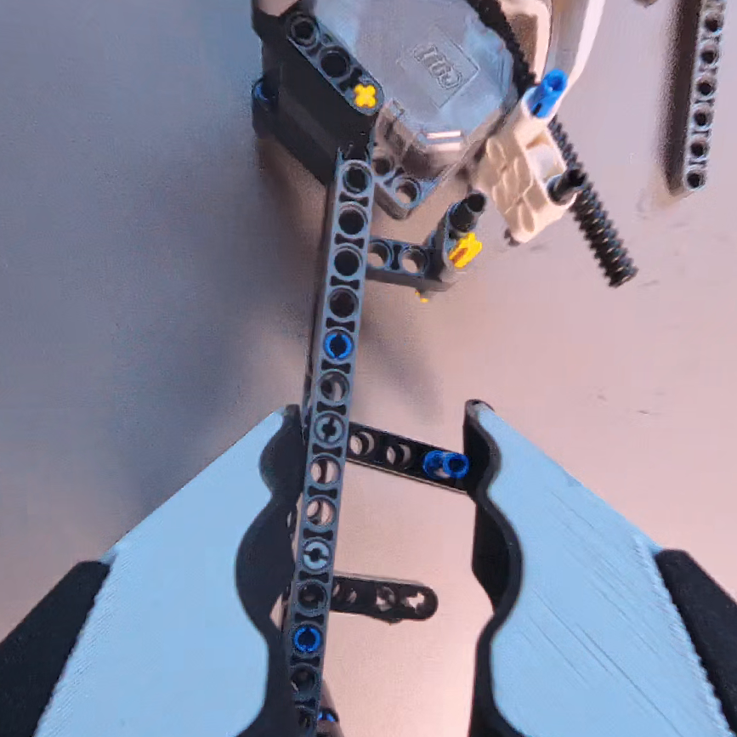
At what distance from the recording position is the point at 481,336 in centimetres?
19.9

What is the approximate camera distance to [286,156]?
7.59 inches

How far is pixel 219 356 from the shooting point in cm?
18.9

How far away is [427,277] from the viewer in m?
0.161

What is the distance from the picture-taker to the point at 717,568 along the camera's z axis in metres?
0.205
